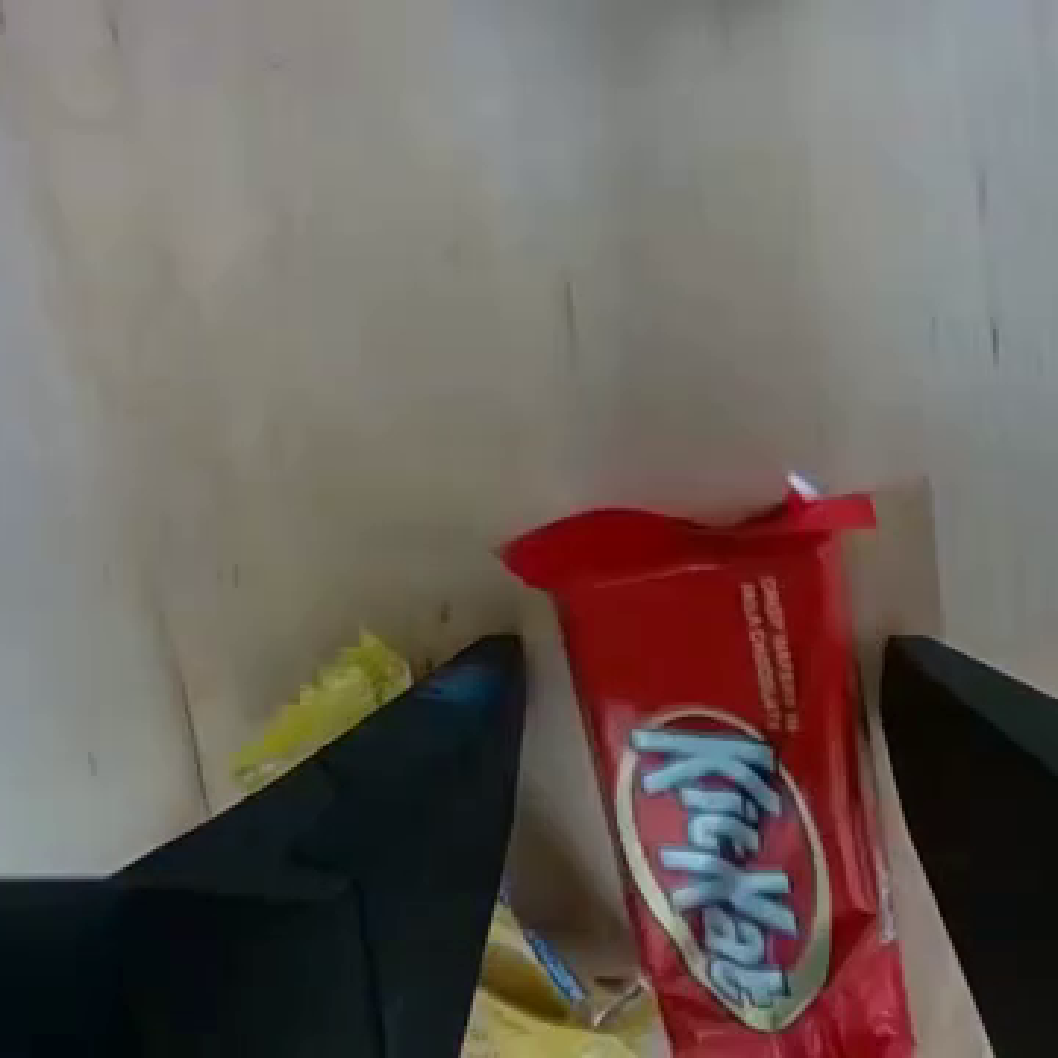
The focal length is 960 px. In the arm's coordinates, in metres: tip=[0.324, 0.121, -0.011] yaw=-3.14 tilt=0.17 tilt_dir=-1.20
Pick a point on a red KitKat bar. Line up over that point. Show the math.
Red KitKat bar: pixel (712, 771)
Going straight down, the gripper lands at: (731, 695)
Gap right in the picture ≈ -0.002 m
Gap up in the picture ≈ -0.002 m
Picture right, in the arm's axes = (cos(yaw), sin(yaw)) = (cos(-3.14), sin(-3.14)) = (-1.000, -0.002)
Picture up, in the arm's axes = (-sin(yaw), cos(yaw)) = (0.002, -1.000)
Move = gap right · picture right + gap up · picture up = -0.002 · (-1.000, -0.002) + (-0.002) · (0.002, -1.000) = (0.002, 0.002) m
New position = tip + move = (0.324, 0.121) + (0.002, 0.002) = (0.326, 0.123) m
Length of the move = √(0.002² + 0.002²) = 0.003 m
Lined up before moving (within 0.02 m)? 0.003 < 0.02, so yes
